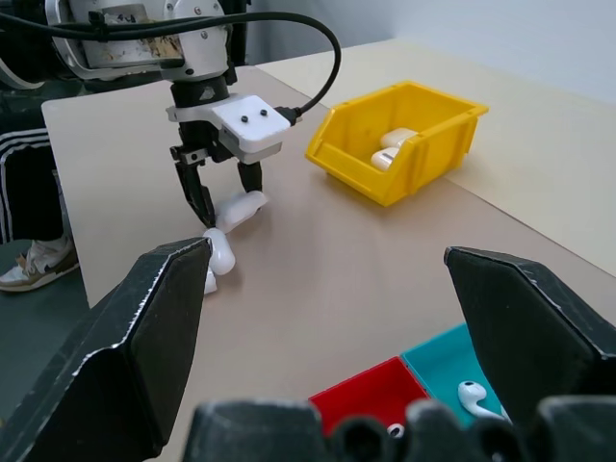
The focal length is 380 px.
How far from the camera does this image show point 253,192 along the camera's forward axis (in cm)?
37.7

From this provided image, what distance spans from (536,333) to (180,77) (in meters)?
0.29

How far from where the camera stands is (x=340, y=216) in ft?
1.26

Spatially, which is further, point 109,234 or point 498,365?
point 109,234

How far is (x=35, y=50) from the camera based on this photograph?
0.26 meters

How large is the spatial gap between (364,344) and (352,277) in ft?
0.21

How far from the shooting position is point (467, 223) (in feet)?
1.22

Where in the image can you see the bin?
(404,141)

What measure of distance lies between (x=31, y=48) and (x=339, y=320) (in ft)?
0.94

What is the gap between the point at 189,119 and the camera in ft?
1.00

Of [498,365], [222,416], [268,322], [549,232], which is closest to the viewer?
[222,416]

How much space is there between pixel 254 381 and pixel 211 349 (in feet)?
0.14

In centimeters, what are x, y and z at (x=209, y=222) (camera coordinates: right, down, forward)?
(-8.6, -0.6, 34.9)

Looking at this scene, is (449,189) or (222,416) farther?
(449,189)

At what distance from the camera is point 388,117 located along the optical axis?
1.559 feet

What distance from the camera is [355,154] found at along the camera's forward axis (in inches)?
18.13

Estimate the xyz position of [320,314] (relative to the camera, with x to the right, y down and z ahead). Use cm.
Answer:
(1.3, 6.5, 29.2)

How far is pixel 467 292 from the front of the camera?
91mm
